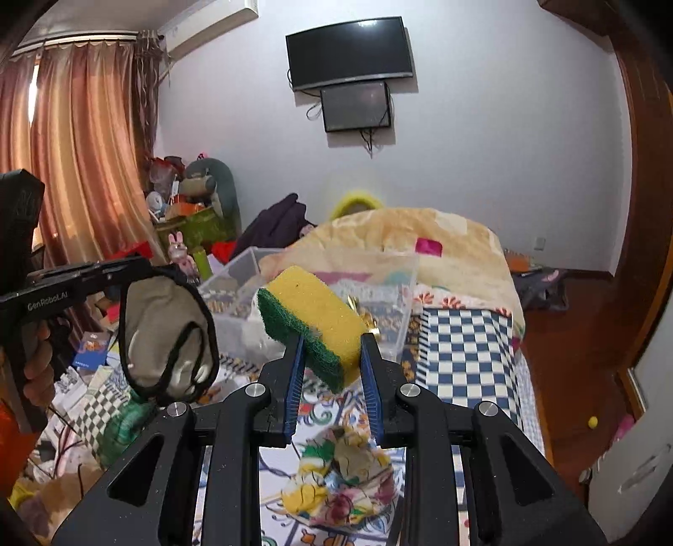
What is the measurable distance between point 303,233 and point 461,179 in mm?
1041

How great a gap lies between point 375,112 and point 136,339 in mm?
1523

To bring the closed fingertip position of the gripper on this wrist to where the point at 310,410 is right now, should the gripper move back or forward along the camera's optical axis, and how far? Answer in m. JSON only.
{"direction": "forward", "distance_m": 0.096}

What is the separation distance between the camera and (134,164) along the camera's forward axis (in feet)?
4.840

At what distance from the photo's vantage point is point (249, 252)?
0.393 metres

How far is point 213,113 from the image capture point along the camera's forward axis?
1.536 m

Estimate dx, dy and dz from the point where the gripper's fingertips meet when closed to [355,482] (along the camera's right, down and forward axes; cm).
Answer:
(1.8, 11.1, 1.5)

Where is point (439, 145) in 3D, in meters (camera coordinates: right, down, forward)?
(0.656, -0.790, 1.289)

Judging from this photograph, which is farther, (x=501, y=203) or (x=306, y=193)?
(x=306, y=193)

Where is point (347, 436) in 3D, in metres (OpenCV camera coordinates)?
(0.015, 0.124, 0.178)

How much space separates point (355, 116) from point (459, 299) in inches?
52.27

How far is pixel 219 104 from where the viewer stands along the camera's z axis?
1.492 m

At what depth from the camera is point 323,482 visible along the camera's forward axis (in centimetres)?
15.1

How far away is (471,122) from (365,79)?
66.7cm

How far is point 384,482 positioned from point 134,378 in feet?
0.730

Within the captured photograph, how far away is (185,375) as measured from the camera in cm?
20.7

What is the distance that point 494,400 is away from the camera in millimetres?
190

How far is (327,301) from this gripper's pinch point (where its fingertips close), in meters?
0.025

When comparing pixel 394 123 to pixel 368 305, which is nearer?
pixel 368 305

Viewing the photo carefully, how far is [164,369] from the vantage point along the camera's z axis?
19.4 cm

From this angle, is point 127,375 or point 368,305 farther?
point 368,305

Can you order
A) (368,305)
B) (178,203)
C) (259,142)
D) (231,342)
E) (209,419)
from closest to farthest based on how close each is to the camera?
(209,419), (231,342), (368,305), (178,203), (259,142)

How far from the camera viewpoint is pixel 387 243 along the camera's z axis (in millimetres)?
794

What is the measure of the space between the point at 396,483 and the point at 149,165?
7.908 feet

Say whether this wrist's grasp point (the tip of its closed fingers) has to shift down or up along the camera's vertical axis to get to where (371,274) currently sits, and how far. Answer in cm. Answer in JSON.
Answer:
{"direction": "up", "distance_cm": 4.3}

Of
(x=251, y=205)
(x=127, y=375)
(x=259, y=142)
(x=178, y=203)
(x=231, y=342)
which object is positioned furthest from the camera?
(x=251, y=205)

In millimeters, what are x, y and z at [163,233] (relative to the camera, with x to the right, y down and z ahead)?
(-1177, -327, 1577)
